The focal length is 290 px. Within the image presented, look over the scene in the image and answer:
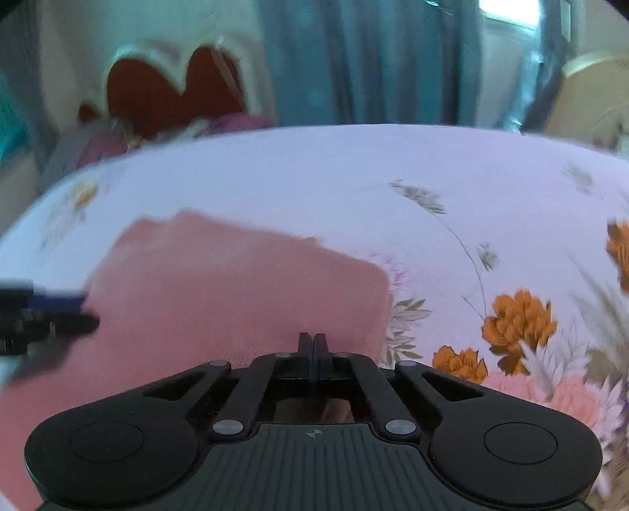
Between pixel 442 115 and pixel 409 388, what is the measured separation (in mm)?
1169

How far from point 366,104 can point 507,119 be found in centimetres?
58.4

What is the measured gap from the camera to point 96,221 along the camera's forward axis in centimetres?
28.0

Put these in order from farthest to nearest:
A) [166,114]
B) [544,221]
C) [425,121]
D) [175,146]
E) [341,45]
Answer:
[166,114] → [425,121] → [341,45] → [175,146] → [544,221]

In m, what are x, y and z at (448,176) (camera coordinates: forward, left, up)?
(0.230, -0.118, 0.086)

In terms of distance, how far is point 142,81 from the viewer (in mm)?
1040

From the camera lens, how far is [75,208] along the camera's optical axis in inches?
12.77

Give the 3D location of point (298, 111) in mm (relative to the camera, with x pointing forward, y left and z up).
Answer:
(1067, 67, 665)

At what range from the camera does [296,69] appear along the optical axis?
938 mm

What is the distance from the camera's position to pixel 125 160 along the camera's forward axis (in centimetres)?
41.1

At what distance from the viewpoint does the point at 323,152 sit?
28.6cm

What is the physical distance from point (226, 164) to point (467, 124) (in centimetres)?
102.5

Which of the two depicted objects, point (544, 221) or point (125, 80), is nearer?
point (544, 221)

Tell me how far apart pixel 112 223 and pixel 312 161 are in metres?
0.231

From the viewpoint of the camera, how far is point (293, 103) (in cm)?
104.7

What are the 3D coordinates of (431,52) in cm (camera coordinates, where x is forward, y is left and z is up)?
(77.2, -41.9, 80.0)

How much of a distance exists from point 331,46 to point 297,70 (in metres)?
0.168

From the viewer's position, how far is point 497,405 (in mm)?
58

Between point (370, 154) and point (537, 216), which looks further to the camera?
point (370, 154)

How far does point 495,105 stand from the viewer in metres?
0.882

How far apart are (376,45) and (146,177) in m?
0.978

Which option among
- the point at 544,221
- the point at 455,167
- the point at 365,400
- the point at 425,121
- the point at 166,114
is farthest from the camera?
the point at 166,114

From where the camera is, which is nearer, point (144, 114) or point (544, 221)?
point (544, 221)
